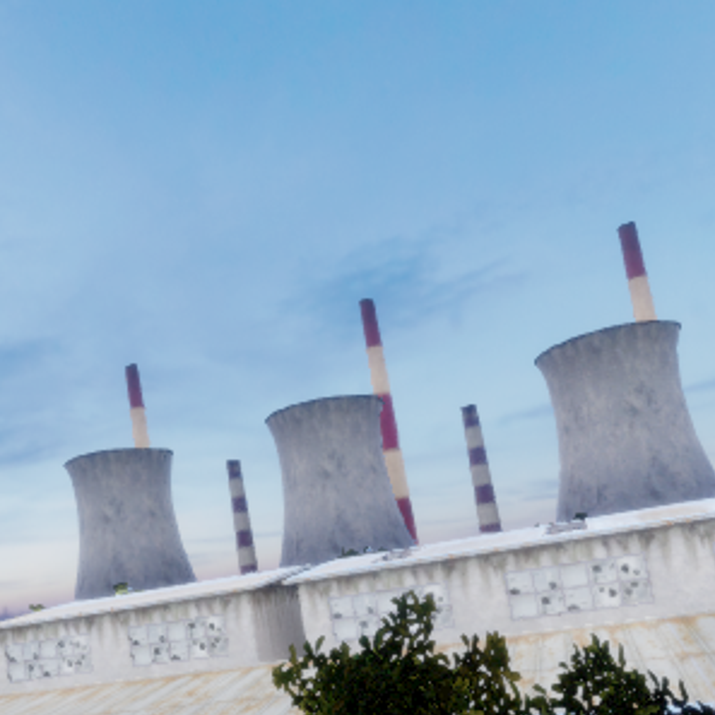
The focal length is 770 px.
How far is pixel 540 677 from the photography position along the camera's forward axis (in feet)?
43.5

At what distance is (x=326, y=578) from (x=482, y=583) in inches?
280

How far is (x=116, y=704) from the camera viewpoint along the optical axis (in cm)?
1644

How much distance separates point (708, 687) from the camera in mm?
11396

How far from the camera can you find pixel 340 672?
6.33 m

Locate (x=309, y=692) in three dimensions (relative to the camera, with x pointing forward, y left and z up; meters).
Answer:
(7.15, 0.48, -3.38)

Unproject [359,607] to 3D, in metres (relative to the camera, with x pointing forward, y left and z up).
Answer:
(43.56, -0.09, -15.11)

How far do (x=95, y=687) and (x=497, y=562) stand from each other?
63.3 feet

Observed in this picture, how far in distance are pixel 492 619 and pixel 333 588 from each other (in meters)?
7.26

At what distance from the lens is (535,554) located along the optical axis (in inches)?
1291

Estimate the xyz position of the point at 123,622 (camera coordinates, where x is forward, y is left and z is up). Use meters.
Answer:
(36.81, 12.11, -13.91)

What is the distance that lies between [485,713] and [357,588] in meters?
29.3

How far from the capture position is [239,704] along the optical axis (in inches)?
577

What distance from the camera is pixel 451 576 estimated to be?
110ft

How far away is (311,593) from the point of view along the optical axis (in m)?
34.8

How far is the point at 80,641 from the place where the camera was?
4646 centimetres

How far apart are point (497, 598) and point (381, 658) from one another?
89.8 feet
